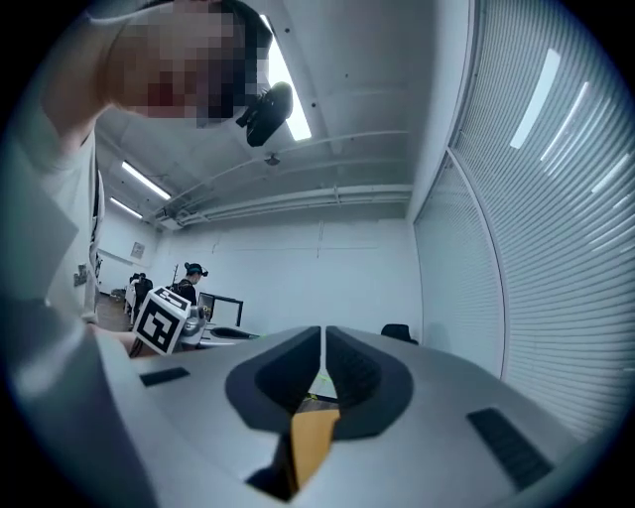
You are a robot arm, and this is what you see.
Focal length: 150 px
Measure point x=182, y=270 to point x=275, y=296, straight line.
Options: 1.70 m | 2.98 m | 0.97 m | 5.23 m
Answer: 2.98 m
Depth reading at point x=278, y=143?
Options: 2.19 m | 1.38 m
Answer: 2.19 m
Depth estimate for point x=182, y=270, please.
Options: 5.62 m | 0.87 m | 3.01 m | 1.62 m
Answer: 3.01 m
